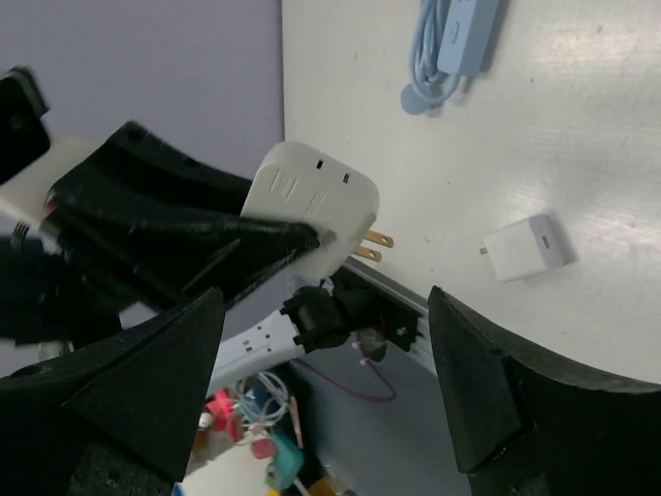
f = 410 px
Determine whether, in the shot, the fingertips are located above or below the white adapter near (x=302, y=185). Below.
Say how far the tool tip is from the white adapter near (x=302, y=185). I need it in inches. Approximately 2.0 in.
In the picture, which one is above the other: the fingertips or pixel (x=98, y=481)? The fingertips.
